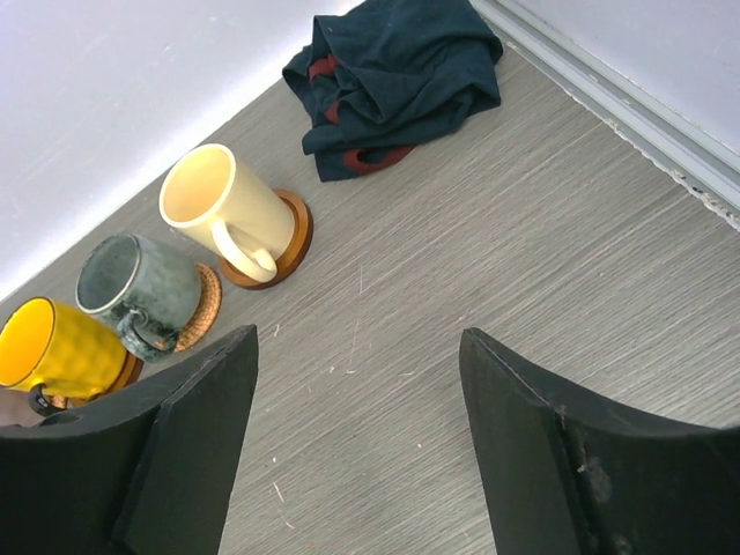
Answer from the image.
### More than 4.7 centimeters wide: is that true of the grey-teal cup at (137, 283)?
yes

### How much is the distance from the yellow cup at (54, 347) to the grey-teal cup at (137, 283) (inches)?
4.1 inches

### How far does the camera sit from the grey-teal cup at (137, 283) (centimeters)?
38.6 centimeters

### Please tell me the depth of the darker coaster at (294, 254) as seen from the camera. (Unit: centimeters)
42.9 centimeters

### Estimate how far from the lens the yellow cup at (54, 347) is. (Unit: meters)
0.405 meters

